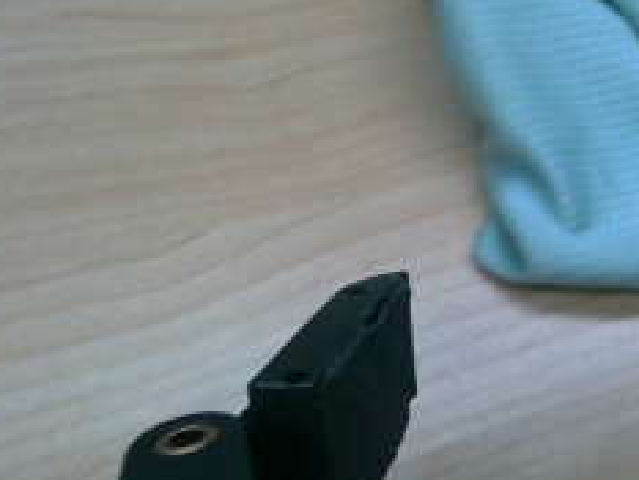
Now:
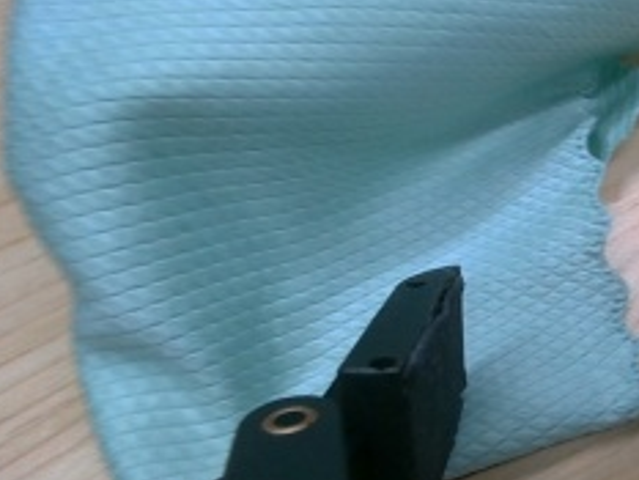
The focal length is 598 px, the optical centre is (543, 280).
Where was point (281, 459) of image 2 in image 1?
on the gripper
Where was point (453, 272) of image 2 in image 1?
on the gripper
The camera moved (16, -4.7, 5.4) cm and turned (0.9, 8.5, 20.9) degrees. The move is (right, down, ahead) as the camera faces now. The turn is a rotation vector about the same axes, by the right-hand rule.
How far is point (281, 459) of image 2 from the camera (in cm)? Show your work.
In image 1: it moves with the camera, so can't triangulate
Estimated depth: about 5.7 cm
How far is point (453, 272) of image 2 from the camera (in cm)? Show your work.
In image 1: it moves with the camera, so can't triangulate
Estimated depth: about 9.1 cm
